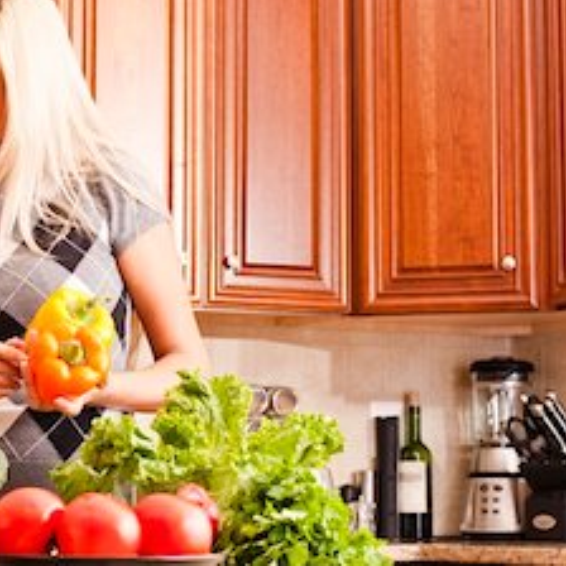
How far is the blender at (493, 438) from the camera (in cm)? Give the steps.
Edge pixels: (502, 357), (491, 536)
True size ≈ 36.7 cm
Size in pixels = √((502 - 491)² + (536 - 357)²) = 179 px
Focal length ≈ 2560 px
Distance from the camera = focal length × true size / size in pixels = 2560 × 36.7 / 179 = 524.9 cm
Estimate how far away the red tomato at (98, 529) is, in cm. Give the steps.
Edge pixels: (56, 526), (140, 526)
True size ≈ 7.9 cm
Size in pixels = 140 - 56 = 84 px
Distance from the camera = focal length × true size / size in pixels = 2560 × 7.9 / 84 = 240.8 cm
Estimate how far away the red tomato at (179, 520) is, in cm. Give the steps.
Edge pixels: (139, 524), (213, 525)
True size ≈ 7.0 cm
Size in pixels = √((213 - 139)² + (525 - 524)²) = 74 px
Distance from the camera = focal length × true size / size in pixels = 2560 × 7.0 / 74 = 242.2 cm
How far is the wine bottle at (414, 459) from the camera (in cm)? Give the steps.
Edge pixels: (415, 397), (414, 542)
True size ≈ 29.3 cm
Size in pixels = √((415 - 414)² + (542 - 397)²) = 145 px
Distance from the camera = focal length × true size / size in pixels = 2560 × 29.3 / 145 = 517.3 cm
